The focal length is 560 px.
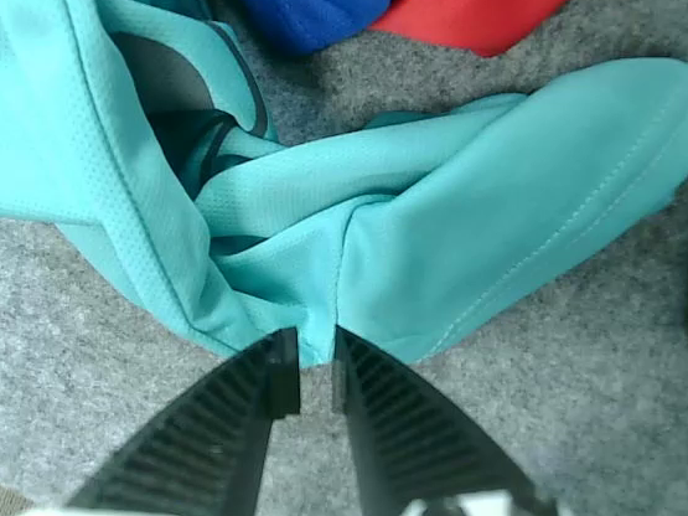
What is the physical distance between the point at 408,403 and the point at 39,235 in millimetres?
161

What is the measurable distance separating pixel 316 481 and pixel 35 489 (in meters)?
0.115

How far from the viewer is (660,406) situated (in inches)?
7.46

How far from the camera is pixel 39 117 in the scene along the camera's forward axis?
0.124 metres

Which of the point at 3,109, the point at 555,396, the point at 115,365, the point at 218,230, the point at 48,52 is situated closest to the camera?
the point at 48,52

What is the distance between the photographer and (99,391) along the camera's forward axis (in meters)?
0.212

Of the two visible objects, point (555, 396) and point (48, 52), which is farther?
point (555, 396)

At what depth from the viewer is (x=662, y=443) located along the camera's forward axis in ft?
0.629

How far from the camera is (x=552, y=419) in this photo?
0.191 metres

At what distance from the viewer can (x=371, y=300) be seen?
15.3cm

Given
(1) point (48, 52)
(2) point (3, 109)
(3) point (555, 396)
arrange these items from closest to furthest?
(1) point (48, 52)
(2) point (3, 109)
(3) point (555, 396)

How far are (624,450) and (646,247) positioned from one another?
69 millimetres

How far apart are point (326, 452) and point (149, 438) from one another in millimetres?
124

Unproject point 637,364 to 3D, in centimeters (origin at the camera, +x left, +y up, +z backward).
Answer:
(-9.6, -3.5, -18.7)

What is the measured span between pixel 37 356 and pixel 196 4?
0.142m

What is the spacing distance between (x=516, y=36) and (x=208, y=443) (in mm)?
132

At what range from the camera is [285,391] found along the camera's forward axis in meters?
0.120

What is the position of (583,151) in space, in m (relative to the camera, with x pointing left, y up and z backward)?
(-0.060, 0.027, -0.143)

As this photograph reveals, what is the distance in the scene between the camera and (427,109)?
178mm

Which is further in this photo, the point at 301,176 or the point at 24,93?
the point at 301,176

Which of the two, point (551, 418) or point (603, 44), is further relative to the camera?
point (551, 418)

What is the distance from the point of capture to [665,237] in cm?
17.9

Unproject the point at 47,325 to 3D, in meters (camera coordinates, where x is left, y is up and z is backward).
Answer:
(0.111, -0.025, -0.208)
